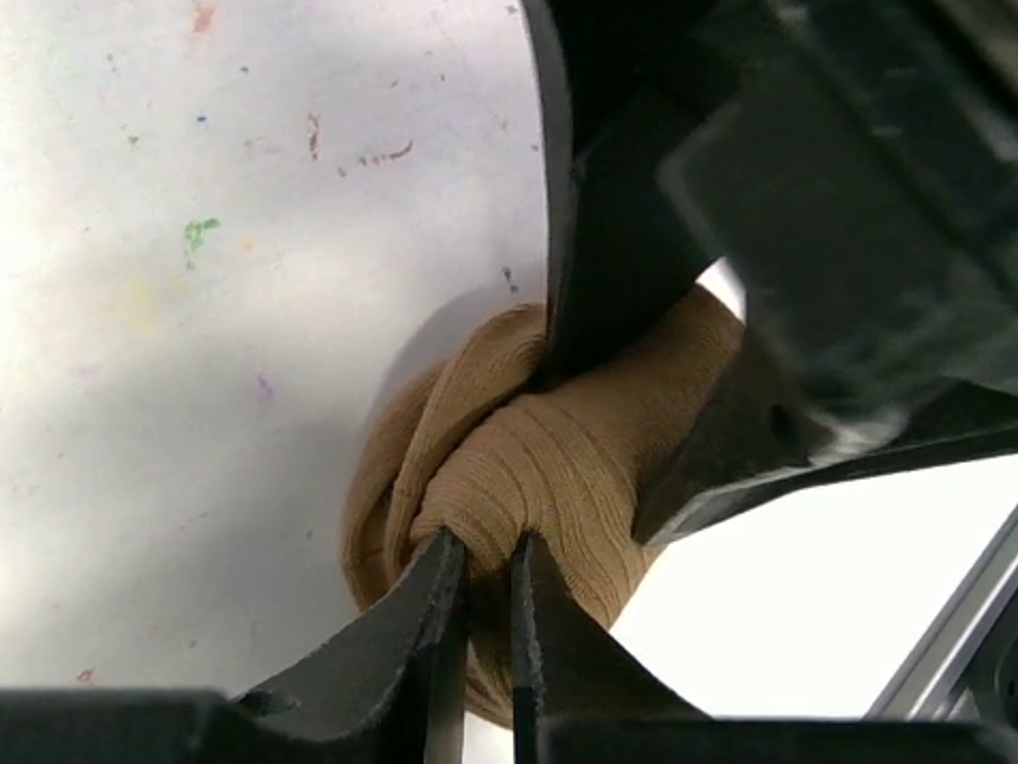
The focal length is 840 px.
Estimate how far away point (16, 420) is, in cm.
13.3
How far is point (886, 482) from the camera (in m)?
0.285
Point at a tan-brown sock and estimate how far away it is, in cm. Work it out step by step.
Location: (490, 461)
Edges: (445, 364), (652, 559)
Apparent size = √((652 − 445)² + (559 − 364)²) = 284 px
Actual size ≈ 5.4 cm
Depth = focal length × actual size ÷ apparent size = 840 × 5.4 ÷ 284 = 16.0 cm
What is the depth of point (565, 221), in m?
0.129
